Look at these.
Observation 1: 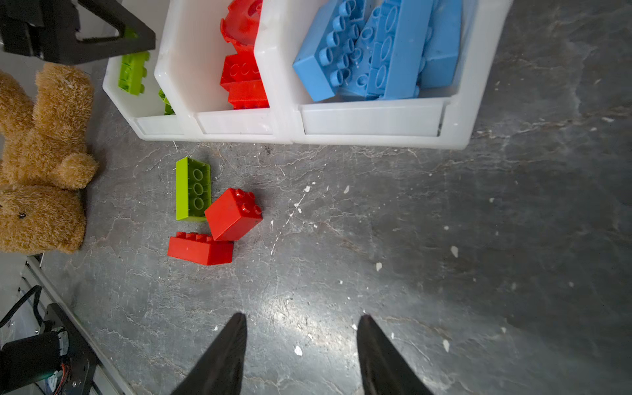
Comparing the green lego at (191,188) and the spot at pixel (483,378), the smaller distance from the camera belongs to the spot at pixel (483,378).
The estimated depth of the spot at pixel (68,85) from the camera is 36.1 centimetres.
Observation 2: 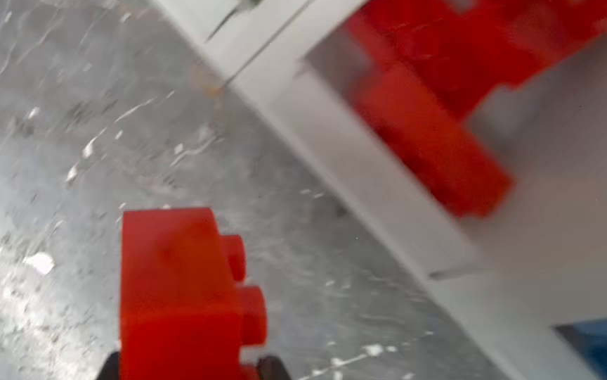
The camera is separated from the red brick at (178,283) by 8.0 centimetres.
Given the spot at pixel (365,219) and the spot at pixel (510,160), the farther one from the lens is the spot at pixel (510,160).
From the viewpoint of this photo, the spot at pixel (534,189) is 21.1 centimetres away.
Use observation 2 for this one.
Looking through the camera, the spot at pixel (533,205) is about 20.4 centimetres away.
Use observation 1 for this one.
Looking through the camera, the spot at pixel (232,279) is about 22.9 centimetres away.
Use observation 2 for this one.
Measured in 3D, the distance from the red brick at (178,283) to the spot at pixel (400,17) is 14.7 centimetres.
